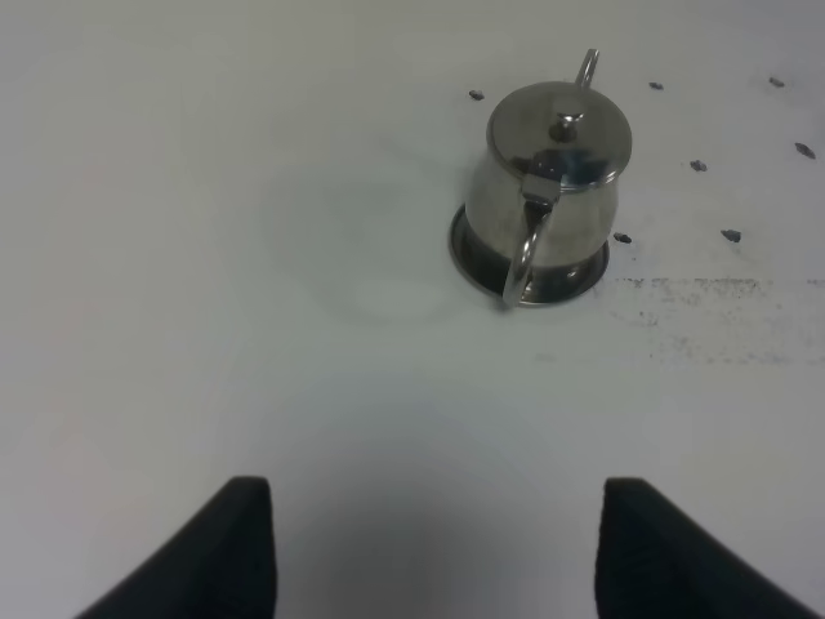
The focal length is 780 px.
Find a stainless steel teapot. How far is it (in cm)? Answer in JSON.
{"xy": [531, 228], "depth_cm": 38.3}
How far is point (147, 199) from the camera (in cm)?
46.9
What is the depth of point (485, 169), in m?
0.403
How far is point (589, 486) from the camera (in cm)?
38.1
